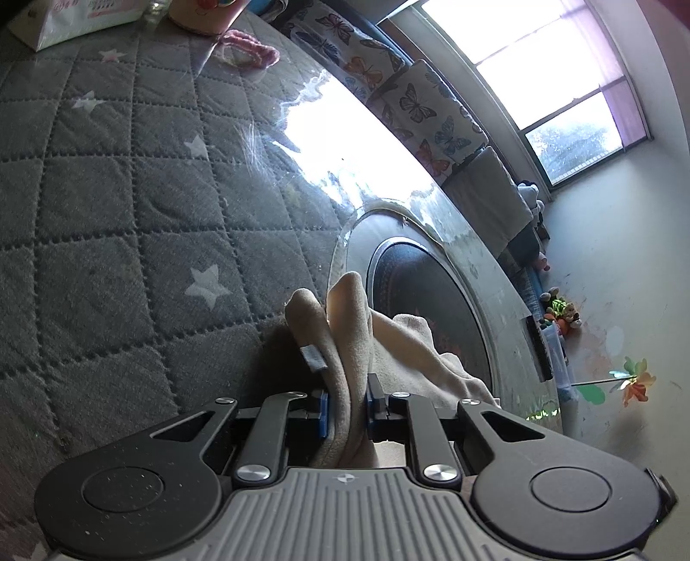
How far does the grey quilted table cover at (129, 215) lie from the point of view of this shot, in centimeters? 12.7
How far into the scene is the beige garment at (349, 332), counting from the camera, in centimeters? 14.8
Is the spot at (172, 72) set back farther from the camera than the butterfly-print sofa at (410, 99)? No
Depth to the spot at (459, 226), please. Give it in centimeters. 51.8
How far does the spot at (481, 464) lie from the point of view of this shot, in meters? 0.069
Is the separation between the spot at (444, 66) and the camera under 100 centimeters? No
